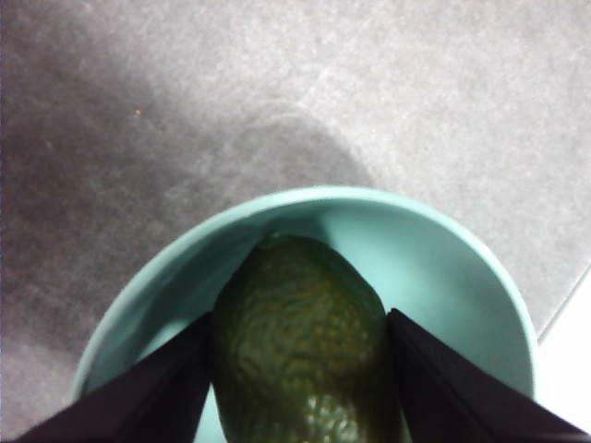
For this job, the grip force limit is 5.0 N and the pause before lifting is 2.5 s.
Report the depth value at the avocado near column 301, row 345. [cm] 8.9cm
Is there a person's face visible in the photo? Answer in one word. No
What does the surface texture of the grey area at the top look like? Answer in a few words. Mottled and speckled
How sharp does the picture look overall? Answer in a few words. Slightly soft and blurry
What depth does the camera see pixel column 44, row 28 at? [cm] 13.1cm
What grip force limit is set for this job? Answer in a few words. 5.0 N
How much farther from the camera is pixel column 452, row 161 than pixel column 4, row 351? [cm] 3.1cm
